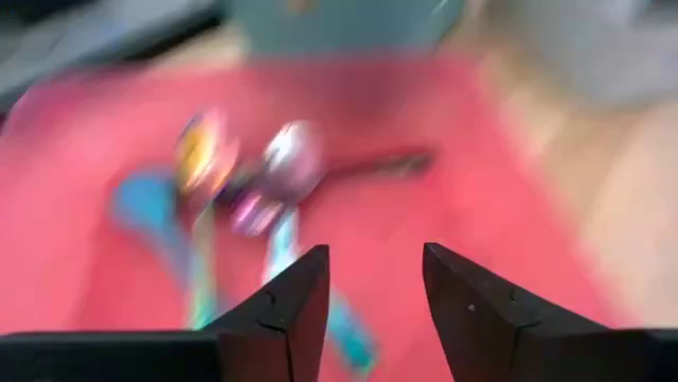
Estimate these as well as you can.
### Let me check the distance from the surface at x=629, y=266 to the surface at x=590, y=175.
~7.3cm.

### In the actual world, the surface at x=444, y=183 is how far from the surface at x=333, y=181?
~8.1cm.

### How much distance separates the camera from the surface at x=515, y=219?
~23.6cm.

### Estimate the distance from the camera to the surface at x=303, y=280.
~7.8cm.

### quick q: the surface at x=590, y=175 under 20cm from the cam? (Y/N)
N.

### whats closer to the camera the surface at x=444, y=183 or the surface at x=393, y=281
The surface at x=393, y=281.

